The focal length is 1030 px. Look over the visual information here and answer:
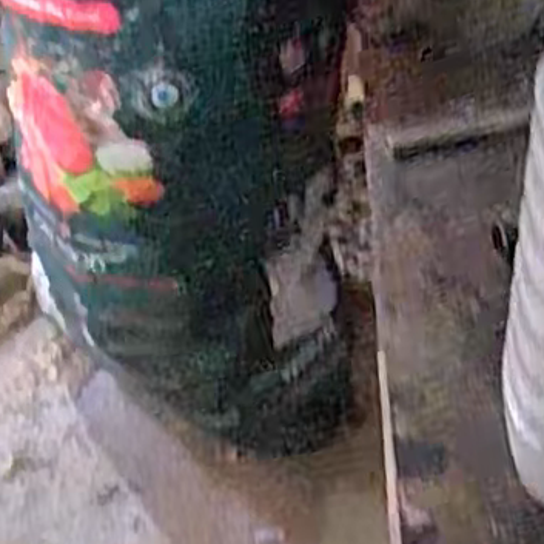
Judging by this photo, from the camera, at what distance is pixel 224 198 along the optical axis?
0.983m

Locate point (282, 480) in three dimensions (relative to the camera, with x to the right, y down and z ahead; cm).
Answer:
(1.0, 23.2, 118.3)

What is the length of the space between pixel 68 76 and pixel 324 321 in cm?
39.3

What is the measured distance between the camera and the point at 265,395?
1.161 meters

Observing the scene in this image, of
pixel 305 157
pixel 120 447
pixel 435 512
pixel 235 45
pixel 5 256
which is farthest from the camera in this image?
pixel 5 256

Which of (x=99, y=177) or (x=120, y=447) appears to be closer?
(x=99, y=177)

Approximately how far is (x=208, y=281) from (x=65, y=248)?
0.496 feet

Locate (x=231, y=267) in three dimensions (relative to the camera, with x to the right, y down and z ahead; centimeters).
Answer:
(-4.1, -0.5, 104.5)

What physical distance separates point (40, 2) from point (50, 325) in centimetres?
55.4

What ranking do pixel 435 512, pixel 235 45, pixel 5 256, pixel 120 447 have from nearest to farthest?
pixel 435 512 → pixel 235 45 → pixel 120 447 → pixel 5 256

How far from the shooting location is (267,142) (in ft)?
3.159

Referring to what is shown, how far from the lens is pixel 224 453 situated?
3.891ft

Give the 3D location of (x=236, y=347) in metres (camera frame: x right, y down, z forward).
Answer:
(-0.039, 0.080, 1.109)

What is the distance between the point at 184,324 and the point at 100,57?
1.015 feet

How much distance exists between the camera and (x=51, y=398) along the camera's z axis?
129.8 cm

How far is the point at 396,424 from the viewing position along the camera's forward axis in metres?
0.515

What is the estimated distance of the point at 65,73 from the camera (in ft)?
3.008

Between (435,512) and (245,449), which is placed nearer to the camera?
(435,512)

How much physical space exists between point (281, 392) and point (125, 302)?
21.6cm

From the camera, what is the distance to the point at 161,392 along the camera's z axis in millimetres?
1146

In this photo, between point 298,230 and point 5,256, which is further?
point 5,256

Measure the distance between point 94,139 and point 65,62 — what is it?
74 mm

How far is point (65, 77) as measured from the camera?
921 mm
